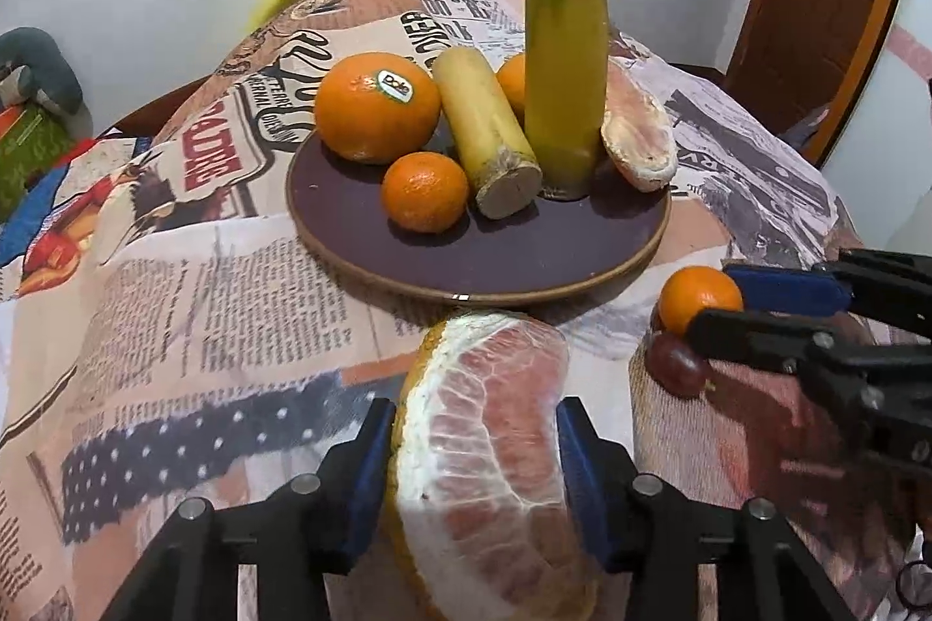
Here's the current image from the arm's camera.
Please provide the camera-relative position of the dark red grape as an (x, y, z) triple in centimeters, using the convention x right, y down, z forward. 6.9, 2.0, 12.7
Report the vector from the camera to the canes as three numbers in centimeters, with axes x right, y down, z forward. 0.1, -8.5, 16.8
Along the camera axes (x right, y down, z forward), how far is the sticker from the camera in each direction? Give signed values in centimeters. -3.9, -10.3, 16.4
